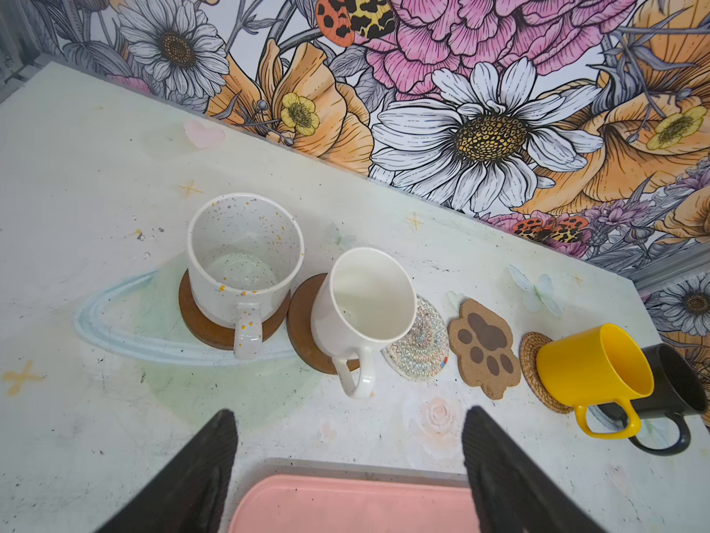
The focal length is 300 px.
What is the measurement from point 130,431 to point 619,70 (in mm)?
634

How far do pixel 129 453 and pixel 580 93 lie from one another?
24.07 inches

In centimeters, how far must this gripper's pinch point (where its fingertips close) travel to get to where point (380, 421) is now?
25.0

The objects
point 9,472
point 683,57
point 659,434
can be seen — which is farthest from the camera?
point 659,434

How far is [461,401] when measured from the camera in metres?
0.372

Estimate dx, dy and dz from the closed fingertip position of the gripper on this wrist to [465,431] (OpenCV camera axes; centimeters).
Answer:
(3.7, 0.2, 0.2)

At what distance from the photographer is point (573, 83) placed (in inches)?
15.15

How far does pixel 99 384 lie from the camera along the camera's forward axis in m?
0.245

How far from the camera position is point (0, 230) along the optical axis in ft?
0.867

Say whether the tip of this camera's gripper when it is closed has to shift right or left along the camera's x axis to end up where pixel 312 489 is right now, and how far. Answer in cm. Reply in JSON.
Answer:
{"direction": "left", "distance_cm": 3.6}

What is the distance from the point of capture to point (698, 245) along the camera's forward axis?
0.624 metres

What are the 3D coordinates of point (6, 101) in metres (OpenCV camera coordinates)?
(-0.387, -0.171, 0.321)

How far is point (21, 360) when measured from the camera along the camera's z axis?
0.763 feet

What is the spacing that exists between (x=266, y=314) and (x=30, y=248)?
221 mm

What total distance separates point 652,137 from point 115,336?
2.342 feet

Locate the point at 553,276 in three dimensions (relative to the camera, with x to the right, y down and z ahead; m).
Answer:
(0.378, 0.016, 0.575)

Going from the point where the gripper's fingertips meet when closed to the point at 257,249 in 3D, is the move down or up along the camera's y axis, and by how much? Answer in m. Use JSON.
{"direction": "up", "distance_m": 0.065}

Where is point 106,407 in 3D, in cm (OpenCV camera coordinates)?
(-19.9, 10.5, 24.1)

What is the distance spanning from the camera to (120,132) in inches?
14.01

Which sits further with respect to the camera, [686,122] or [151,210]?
[686,122]

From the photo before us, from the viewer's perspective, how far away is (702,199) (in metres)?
0.531

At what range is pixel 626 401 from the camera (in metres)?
0.355

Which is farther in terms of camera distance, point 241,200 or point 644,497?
point 644,497

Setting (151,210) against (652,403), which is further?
(652,403)

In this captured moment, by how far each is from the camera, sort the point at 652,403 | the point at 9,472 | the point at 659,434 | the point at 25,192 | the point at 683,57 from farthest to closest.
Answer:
the point at 659,434 → the point at 652,403 → the point at 683,57 → the point at 25,192 → the point at 9,472

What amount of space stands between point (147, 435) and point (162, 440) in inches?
0.47

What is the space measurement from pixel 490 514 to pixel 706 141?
64.5 centimetres
